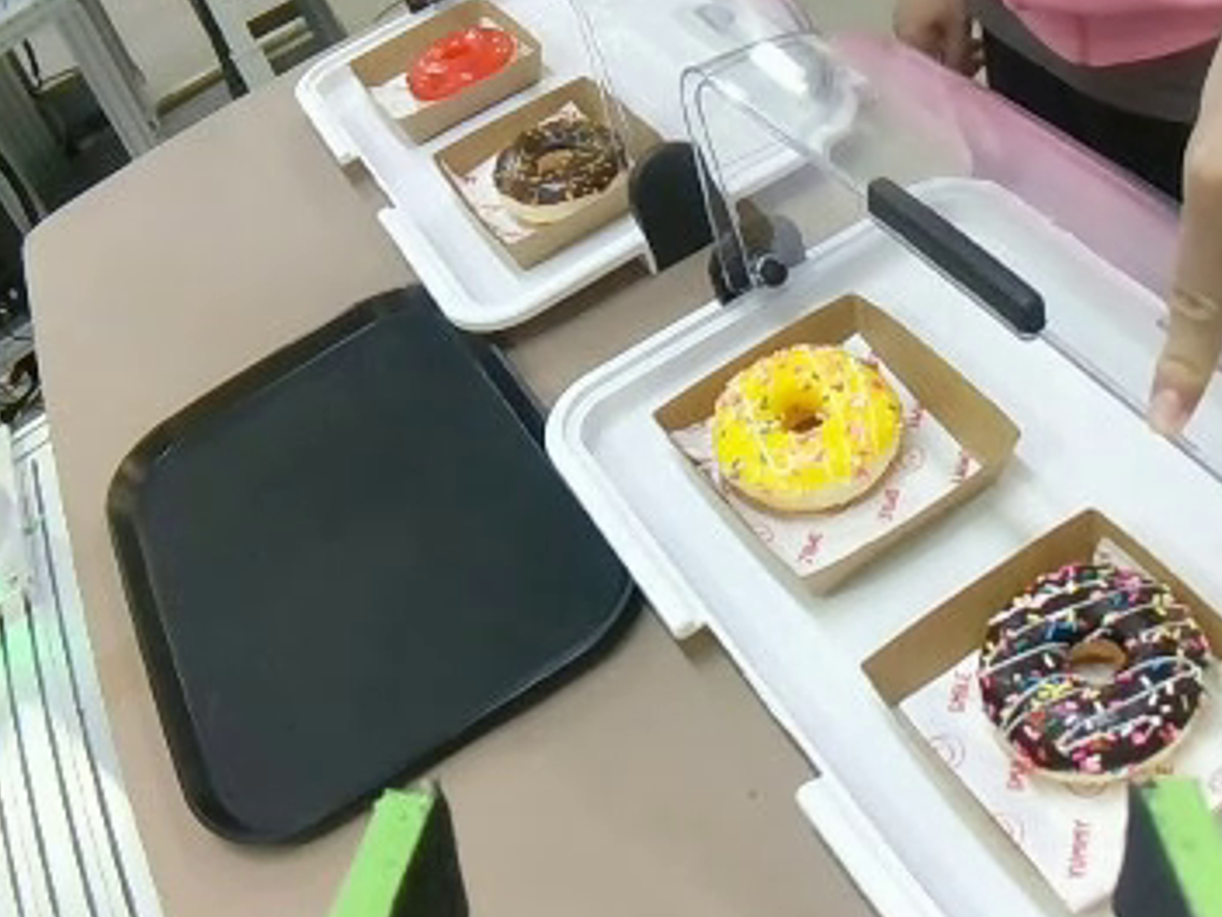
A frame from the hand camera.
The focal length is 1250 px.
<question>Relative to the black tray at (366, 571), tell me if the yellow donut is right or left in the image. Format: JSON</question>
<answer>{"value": "right"}</answer>
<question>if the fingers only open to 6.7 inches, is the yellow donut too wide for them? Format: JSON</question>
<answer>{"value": false}</answer>
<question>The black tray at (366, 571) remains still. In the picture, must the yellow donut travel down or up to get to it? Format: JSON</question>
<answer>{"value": "down"}</answer>
